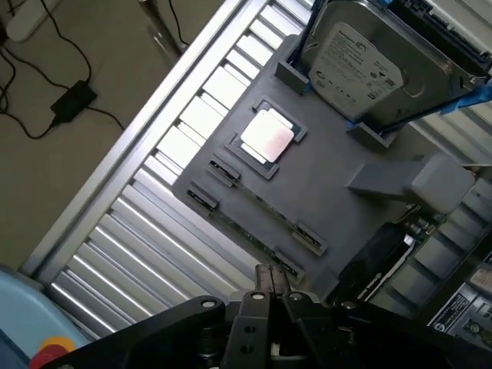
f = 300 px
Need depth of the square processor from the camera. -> Depth: 29.6 cm.
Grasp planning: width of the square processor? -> It's about 4.3 cm across.
